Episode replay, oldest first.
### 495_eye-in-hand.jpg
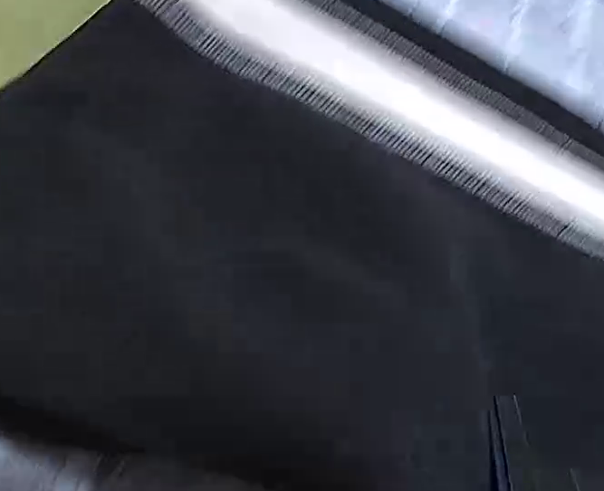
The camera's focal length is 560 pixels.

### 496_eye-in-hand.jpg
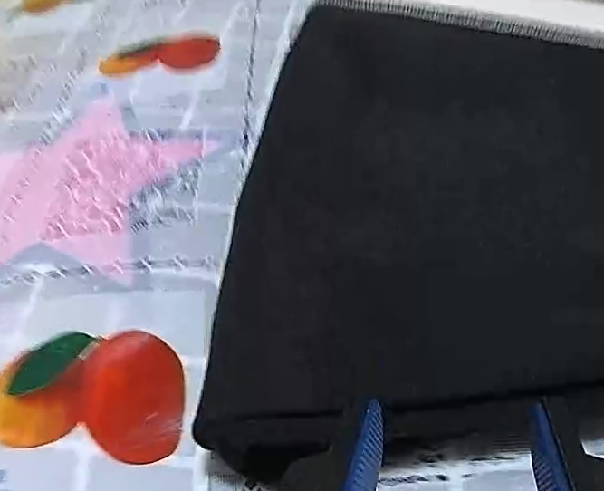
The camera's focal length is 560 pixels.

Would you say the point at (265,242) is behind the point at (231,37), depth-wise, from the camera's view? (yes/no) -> no
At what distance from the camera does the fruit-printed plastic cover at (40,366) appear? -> 198 mm
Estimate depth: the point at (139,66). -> 343 mm
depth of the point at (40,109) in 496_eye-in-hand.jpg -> 320 mm
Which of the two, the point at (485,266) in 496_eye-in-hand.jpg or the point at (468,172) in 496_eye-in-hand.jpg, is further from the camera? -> the point at (468,172) in 496_eye-in-hand.jpg
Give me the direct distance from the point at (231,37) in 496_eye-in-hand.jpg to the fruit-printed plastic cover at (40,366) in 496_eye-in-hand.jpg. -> 251 mm
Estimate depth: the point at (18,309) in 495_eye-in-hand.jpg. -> 125 mm
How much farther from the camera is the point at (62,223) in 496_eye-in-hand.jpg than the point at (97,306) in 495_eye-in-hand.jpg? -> 123 mm
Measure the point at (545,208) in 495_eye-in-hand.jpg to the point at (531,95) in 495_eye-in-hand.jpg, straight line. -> 62 mm
